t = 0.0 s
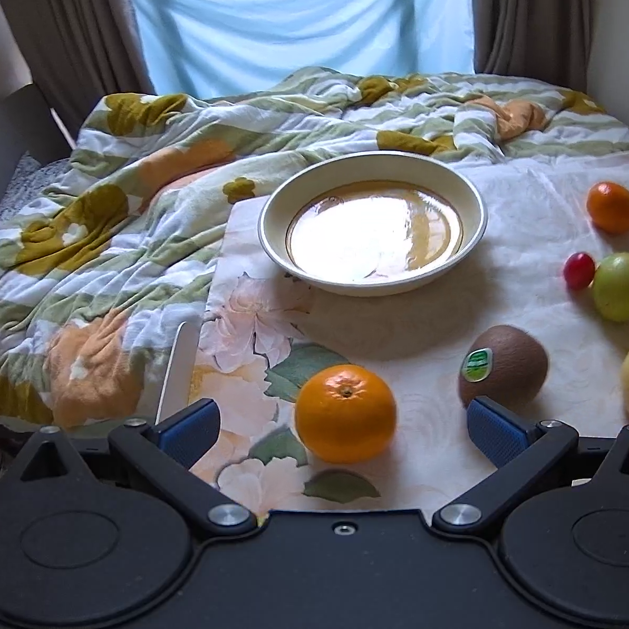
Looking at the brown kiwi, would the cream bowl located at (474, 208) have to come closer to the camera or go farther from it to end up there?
Closer.
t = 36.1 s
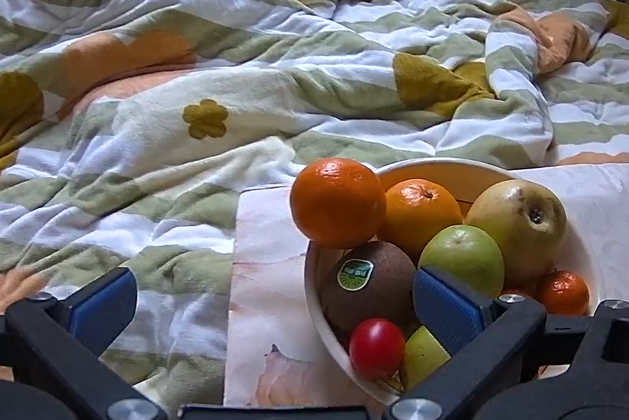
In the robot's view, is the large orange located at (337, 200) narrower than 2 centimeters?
No.
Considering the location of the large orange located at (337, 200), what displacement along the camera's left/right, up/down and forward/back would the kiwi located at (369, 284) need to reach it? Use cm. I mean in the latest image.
Left by 1.6 centimeters; up by 4.5 centimeters; forward by 1.4 centimeters.
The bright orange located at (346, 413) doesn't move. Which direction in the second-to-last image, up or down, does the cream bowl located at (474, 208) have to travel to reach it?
Down.
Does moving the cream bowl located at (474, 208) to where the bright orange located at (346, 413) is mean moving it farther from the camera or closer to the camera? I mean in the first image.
Closer.
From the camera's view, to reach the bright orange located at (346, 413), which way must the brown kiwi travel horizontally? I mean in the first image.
Left.
